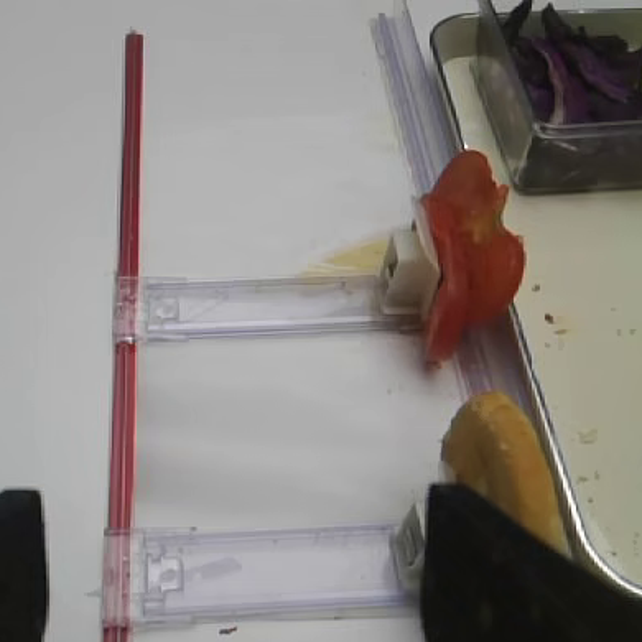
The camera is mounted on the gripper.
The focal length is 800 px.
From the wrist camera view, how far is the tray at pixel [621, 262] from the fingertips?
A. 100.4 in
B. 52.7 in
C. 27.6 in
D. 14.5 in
D.
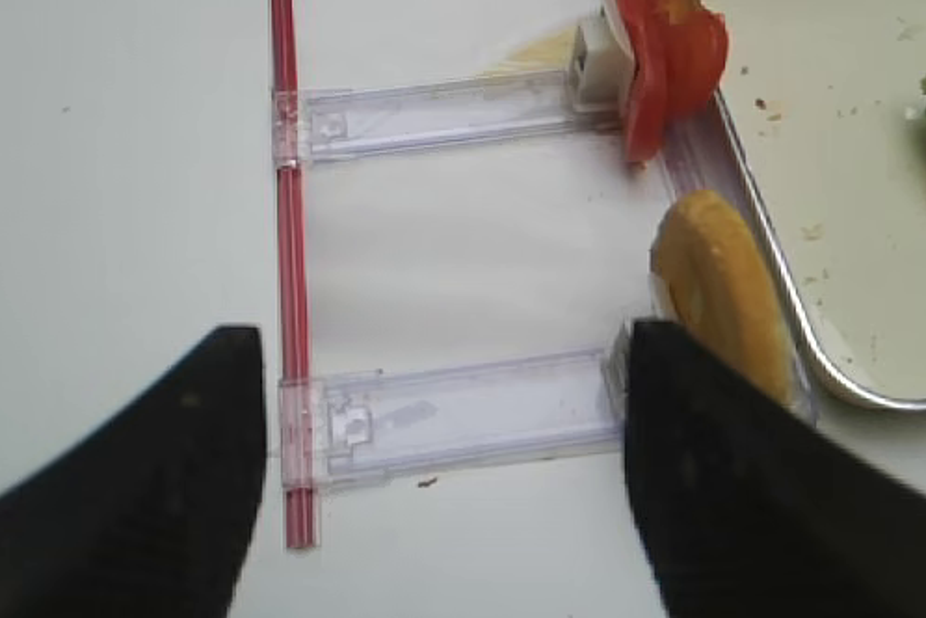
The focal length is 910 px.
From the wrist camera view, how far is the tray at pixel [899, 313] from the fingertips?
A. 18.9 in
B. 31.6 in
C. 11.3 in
C.
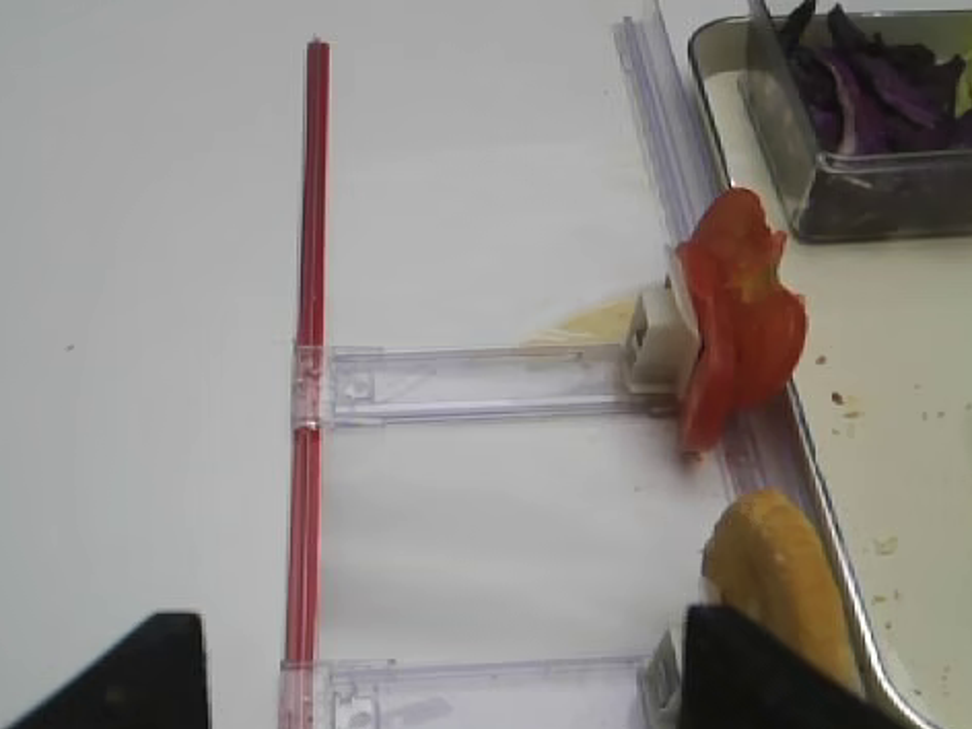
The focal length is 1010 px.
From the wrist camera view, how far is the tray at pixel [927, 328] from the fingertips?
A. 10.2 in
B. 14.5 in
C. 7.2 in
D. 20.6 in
B.
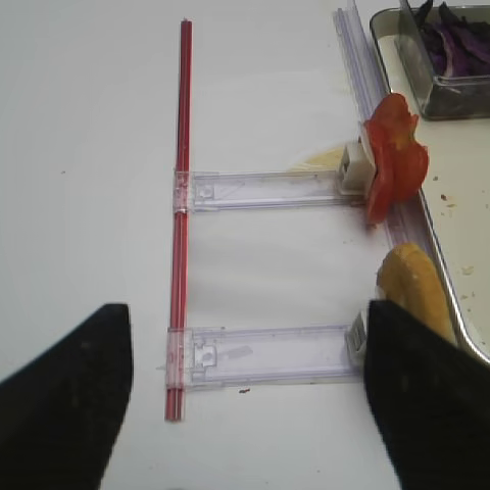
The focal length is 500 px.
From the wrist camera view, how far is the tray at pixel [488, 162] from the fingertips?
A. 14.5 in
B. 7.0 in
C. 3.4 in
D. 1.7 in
A.
